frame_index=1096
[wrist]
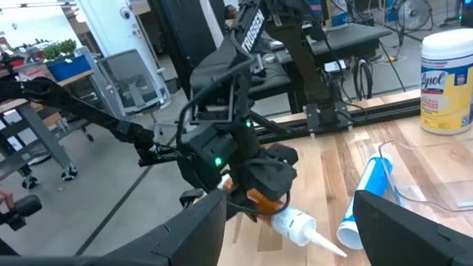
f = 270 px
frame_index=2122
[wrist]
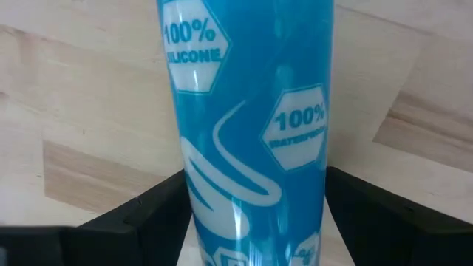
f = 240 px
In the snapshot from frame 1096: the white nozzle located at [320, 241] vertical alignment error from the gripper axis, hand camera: 21.7 centimetres down.
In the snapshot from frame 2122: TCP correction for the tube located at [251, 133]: 0.7 centimetres to the left, then 3.2 centimetres up.
